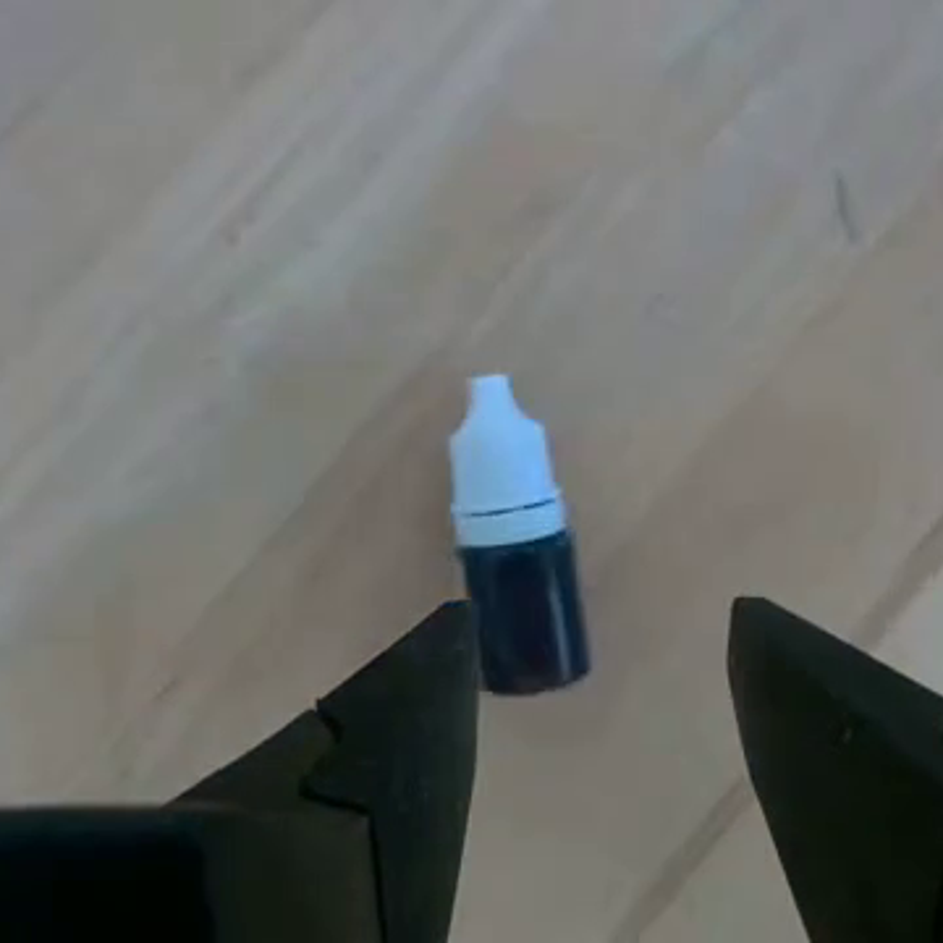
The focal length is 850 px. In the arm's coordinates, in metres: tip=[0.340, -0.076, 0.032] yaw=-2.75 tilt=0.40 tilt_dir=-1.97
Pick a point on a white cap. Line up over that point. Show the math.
White cap: at (504, 464)
Where the gripper would land: (550, 596)
Gap right in the picture ≈ -0.006 m
Gap up in the picture ≈ 0.020 m
Picture right, in the arm's axes = (cos(yaw), sin(yaw)) = (cos(-2.75), sin(-2.75)) = (-0.924, -0.382)
Picture up, in the arm's axes = (-sin(yaw), cos(yaw)) = (0.382, -0.924)
Move = gap right × picture right + gap up × picture up = -0.006 × (-0.924, -0.382) + 0.020 × (0.382, -0.924) = (0.013, -0.016) m
Target = tip + move = (0.340, -0.076) + (0.013, -0.016) = (0.353, -0.092) m
Length of the move = √(0.013² + (-0.016)²) = 0.021 m
Already lined up (within 0.02 m)? 0.021 ≥ 0.02, so no
